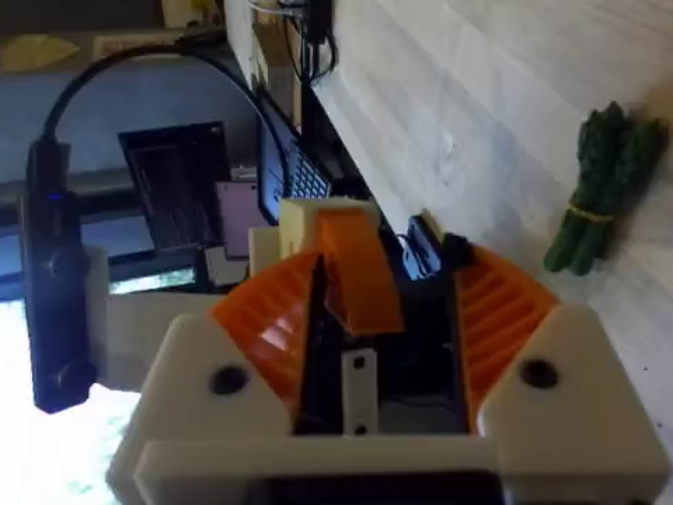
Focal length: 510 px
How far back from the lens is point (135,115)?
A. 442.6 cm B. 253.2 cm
B
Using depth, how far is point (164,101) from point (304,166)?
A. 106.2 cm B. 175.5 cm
B
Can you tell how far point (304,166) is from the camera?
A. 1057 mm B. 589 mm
A
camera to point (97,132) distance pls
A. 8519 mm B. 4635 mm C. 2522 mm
C
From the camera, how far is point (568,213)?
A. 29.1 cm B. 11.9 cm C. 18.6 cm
A
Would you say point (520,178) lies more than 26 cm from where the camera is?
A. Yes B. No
A
